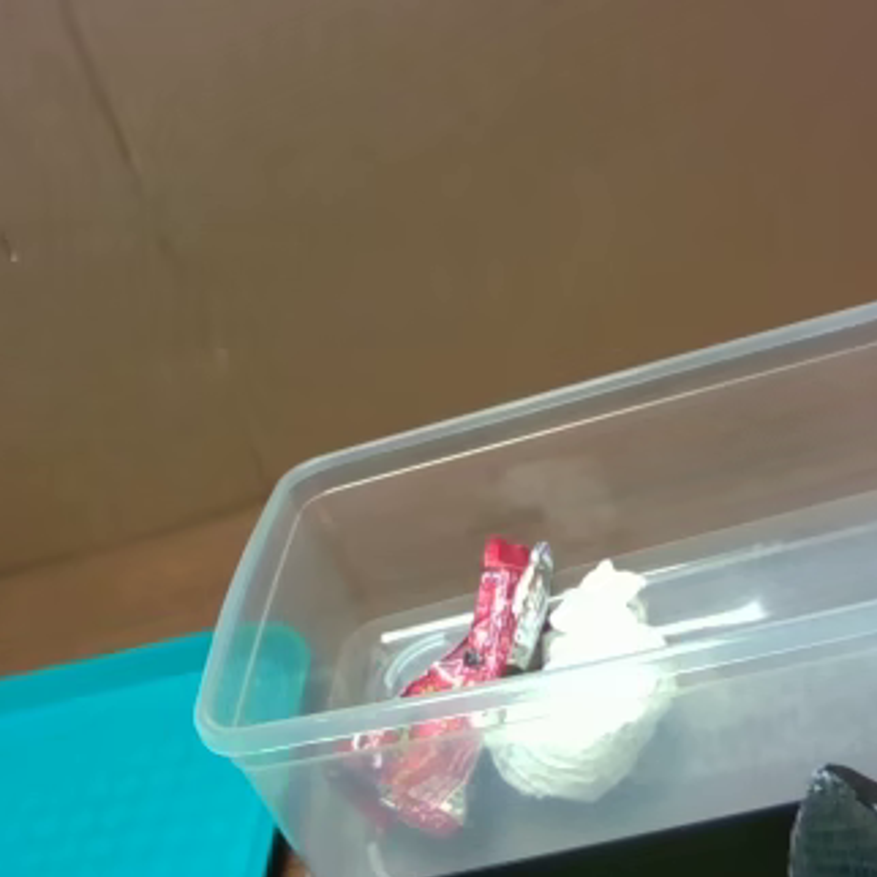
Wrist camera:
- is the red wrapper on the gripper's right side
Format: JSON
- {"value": true}
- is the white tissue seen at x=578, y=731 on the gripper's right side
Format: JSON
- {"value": true}
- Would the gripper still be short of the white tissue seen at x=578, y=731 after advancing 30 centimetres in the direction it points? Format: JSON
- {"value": false}
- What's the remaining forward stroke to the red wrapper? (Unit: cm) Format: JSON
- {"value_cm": 12.1}
